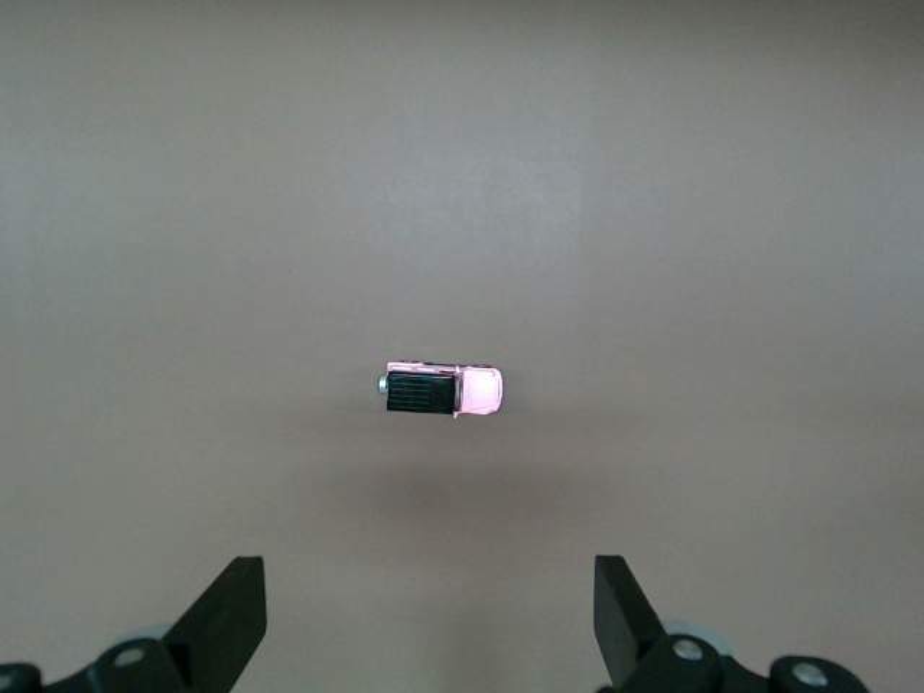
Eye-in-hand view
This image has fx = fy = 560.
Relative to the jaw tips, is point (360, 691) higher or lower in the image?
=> lower
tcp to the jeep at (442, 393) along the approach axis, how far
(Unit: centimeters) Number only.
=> 42.0
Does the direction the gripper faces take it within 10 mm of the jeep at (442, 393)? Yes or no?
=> no
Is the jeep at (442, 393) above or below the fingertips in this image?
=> above
